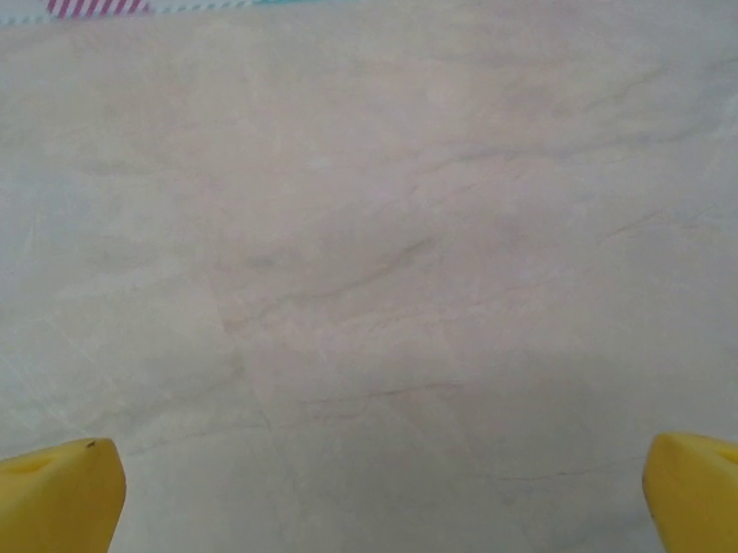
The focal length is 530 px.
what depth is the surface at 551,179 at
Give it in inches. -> Estimated at 9.7 inches.
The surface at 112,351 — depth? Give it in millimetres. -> 209 millimetres, roughly.
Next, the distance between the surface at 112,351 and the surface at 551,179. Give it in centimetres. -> It's about 20.7 centimetres.
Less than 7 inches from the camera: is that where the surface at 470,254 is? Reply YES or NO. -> NO
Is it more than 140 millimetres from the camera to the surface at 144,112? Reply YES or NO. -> YES
